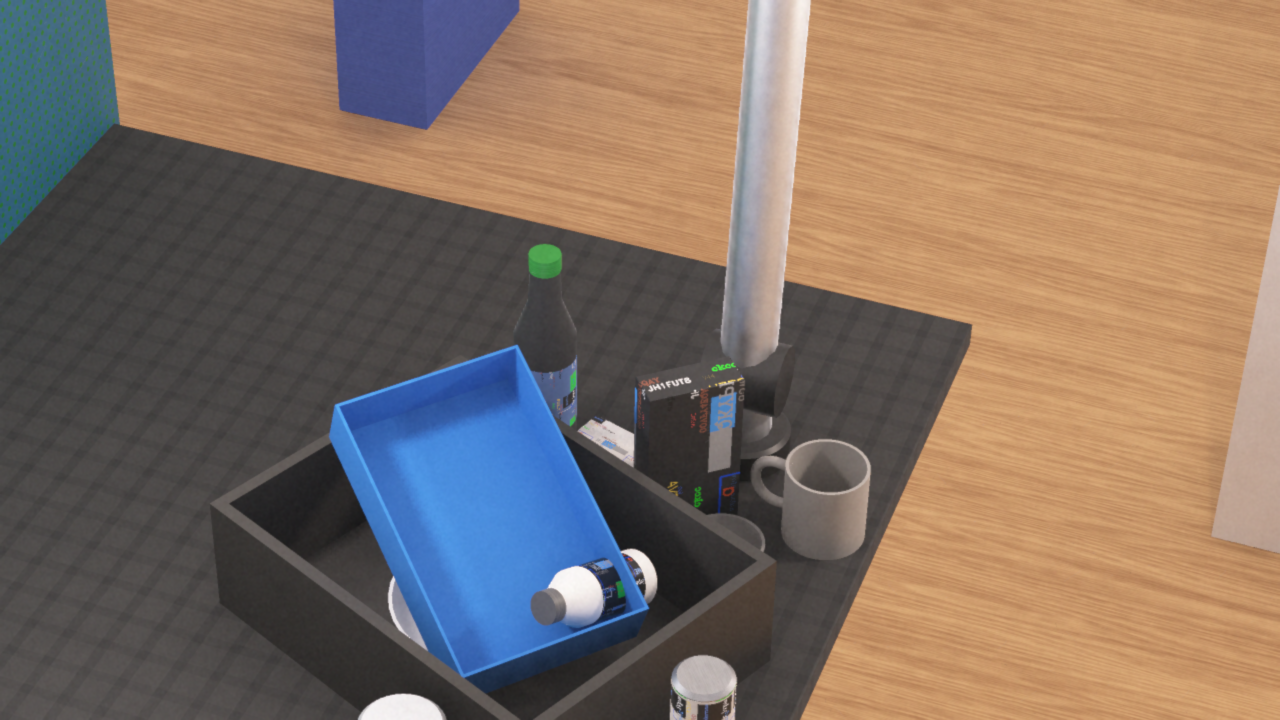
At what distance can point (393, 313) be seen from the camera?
2.891 meters

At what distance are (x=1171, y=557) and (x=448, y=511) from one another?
1.789 m

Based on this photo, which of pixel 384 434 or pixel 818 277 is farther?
pixel 818 277

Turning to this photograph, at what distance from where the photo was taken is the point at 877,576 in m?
3.955

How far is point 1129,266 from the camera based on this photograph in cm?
453.8

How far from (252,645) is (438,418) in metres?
0.261

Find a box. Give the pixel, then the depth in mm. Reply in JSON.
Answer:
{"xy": [692, 432], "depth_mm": 2571}

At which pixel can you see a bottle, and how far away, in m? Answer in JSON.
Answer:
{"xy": [592, 591], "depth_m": 2.403}

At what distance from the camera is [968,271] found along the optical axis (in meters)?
4.520

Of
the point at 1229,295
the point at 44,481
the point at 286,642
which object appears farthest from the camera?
the point at 1229,295

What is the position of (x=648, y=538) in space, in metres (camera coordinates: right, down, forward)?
(0.008, 0.161, 2.537)

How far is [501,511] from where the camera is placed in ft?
8.137

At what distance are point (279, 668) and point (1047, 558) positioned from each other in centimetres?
174.9

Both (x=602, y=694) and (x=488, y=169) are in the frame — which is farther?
(x=488, y=169)

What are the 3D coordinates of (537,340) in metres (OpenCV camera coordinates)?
(-0.095, -0.018, 2.618)

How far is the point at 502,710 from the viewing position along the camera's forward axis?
7.501 feet

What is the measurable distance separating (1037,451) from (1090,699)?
0.511 metres

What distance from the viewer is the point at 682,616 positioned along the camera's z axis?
2.376 metres

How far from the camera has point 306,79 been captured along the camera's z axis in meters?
4.922
